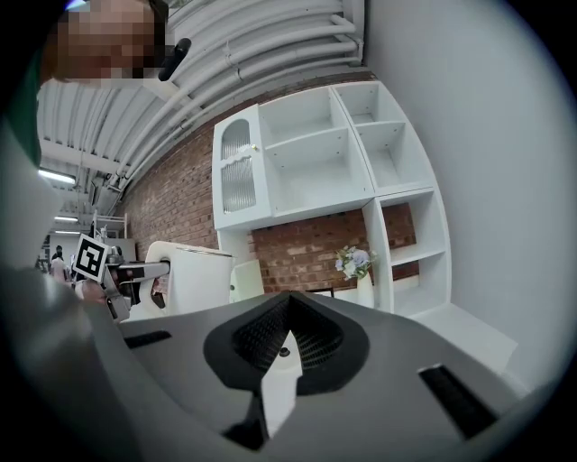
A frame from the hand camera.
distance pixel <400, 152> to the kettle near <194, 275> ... 959 mm
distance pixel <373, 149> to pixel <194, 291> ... 999 mm
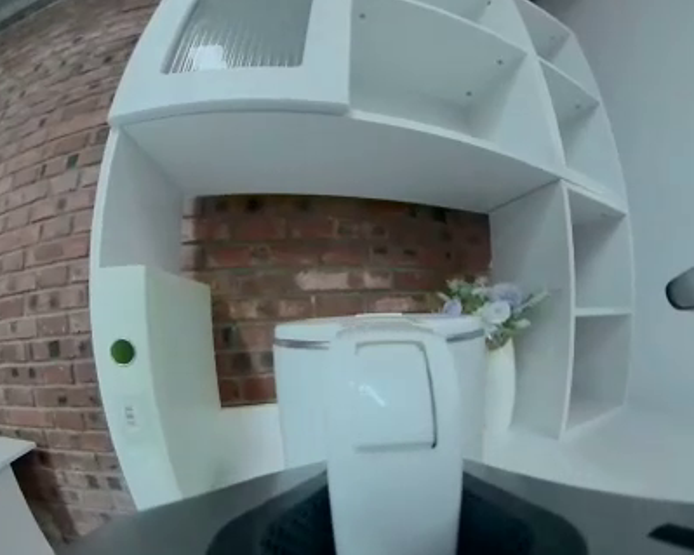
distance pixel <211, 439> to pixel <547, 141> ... 821 mm
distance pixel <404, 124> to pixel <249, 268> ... 426 mm
